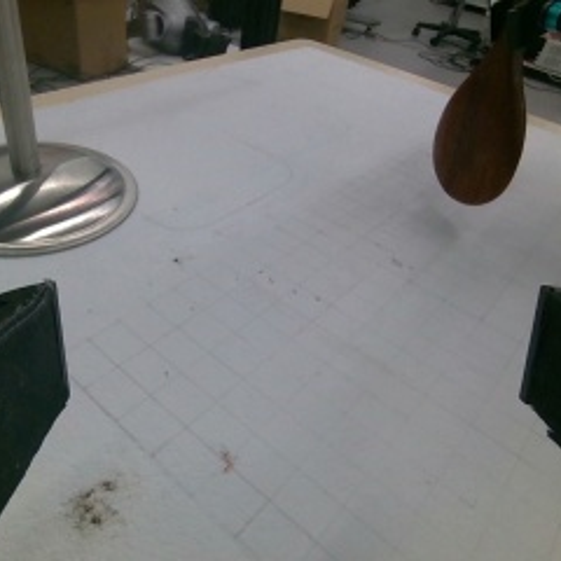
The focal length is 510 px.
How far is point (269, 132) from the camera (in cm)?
48.6
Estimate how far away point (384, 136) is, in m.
0.52
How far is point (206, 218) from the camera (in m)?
0.36
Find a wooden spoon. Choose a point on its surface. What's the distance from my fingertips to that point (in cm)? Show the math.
Where the fingertips would meet: pixel (286, 314), depth ≈ 11.4 cm
Wooden spoon: pixel (478, 143), depth ≈ 33.8 cm
Forward = object depth - fingertip depth = 33.8 - 11.4 = 22.4 cm
Right of the fingertips ≈ 14.7 cm
Down from the fingertips ≈ -9.9 cm
Total distance = sqrt(forward^2 + right^2 + down^2) = sqrt(22.4^2 + 14.7^2 + (-9.9)^2) = 28.6 cm
